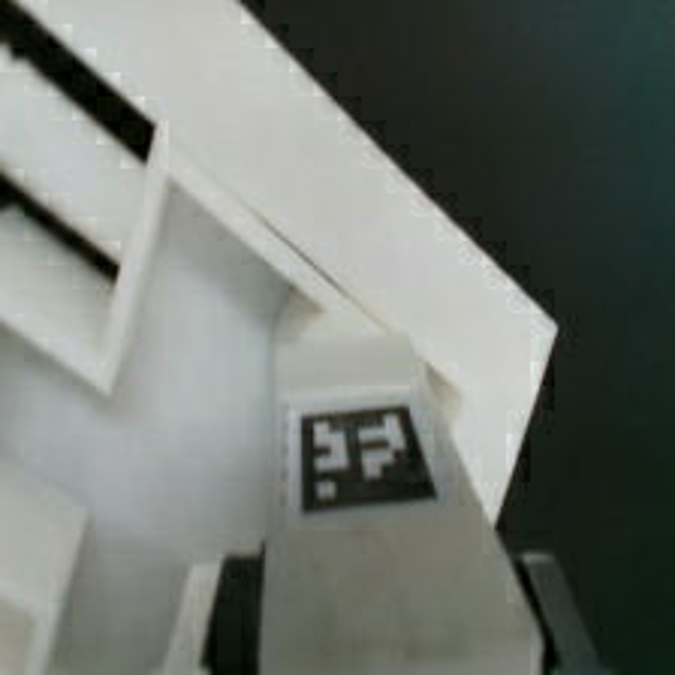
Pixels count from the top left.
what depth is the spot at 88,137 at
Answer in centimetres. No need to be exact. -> about 11 centimetres
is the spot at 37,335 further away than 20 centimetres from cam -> no
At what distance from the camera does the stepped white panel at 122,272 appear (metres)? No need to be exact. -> about 0.11 metres
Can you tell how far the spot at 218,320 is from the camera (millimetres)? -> about 136 millimetres
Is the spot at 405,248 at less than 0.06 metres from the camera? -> no
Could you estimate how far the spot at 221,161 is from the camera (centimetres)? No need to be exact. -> about 10 centimetres
